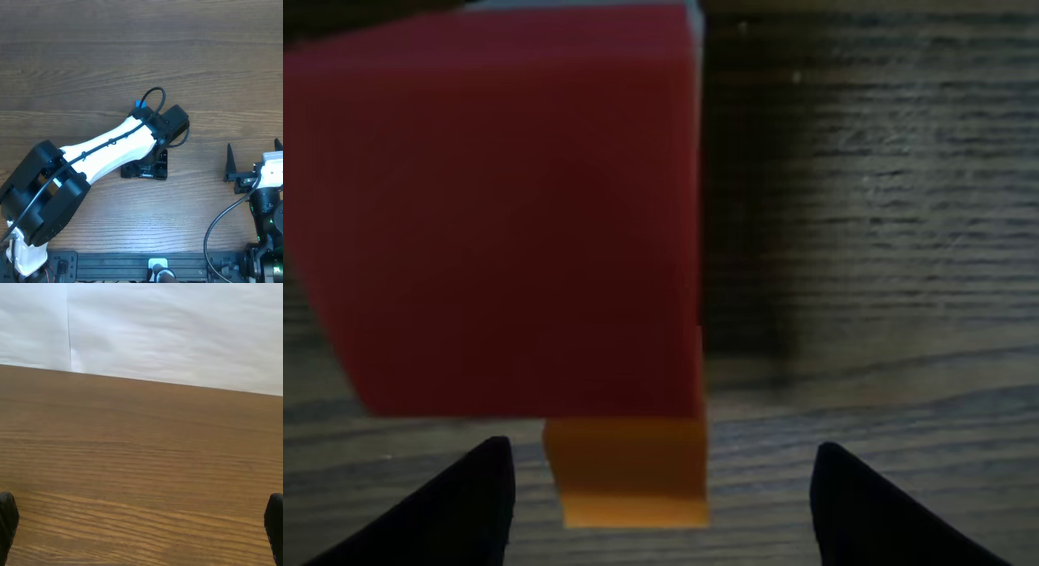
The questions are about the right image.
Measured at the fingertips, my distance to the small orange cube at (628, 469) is 1.6 cm.
